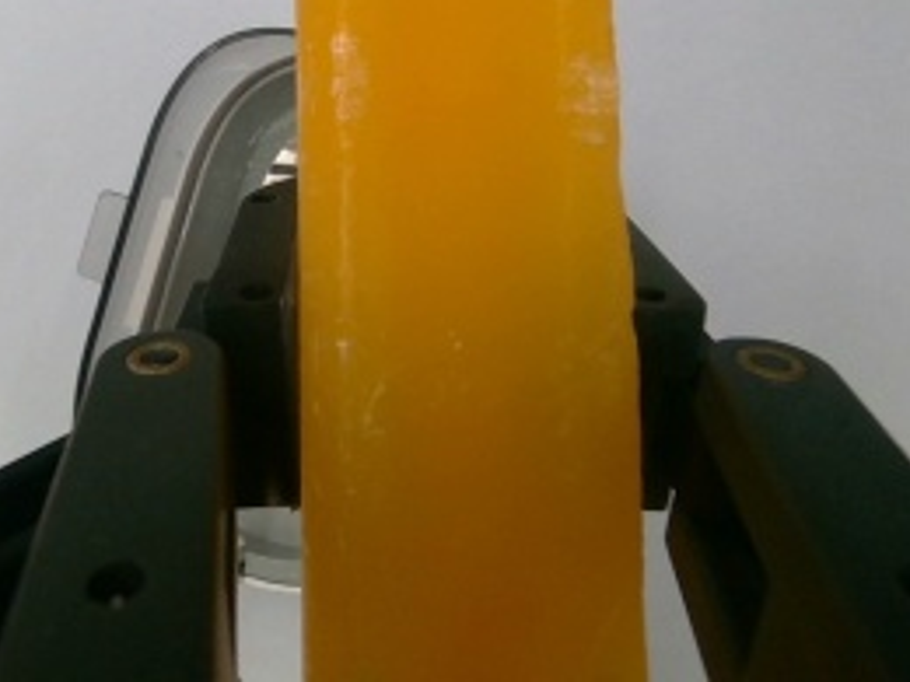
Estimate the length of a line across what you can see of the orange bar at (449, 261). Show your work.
Real size ≈ 3.3 cm
Endpoints: (303, 264), (628, 259)
Apparent size = √((628 - 303)² + (264 - 259)²) = 325 px
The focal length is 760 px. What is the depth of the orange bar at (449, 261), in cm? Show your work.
Depth = focal length · real size / apparent size = 760 · 3.3 / 325 = 7.7 cm
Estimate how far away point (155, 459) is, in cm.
6.3
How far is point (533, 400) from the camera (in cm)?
7.4
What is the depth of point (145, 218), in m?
0.175
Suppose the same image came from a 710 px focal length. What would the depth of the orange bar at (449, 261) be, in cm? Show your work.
Depth = focal length · real size / apparent size = 710 · 3.3 / 325 = 7.2 cm
